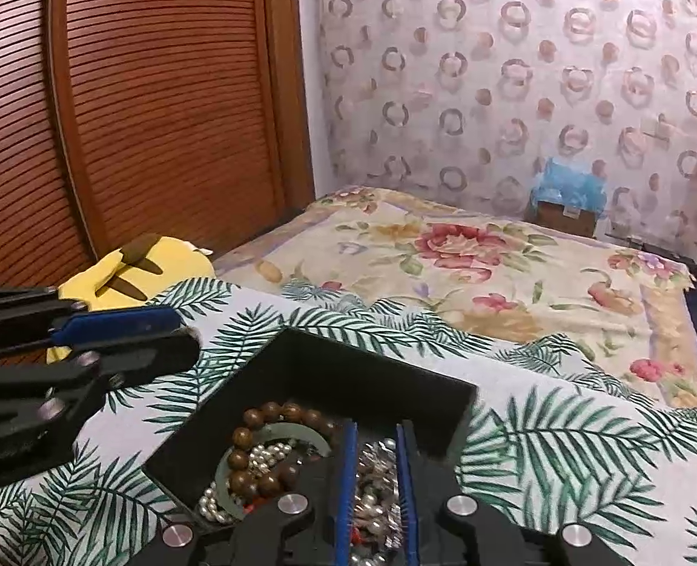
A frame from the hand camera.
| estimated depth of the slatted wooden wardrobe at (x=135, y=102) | 0.760 m |
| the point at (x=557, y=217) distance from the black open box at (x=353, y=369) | 1.655 m |
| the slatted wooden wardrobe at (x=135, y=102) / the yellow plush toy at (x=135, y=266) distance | 0.470 m |
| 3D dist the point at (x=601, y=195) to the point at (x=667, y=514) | 1.822 m |
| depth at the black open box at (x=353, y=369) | 0.215 m |
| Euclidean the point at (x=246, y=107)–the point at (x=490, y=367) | 1.152 m |
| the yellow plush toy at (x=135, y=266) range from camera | 0.640 m |
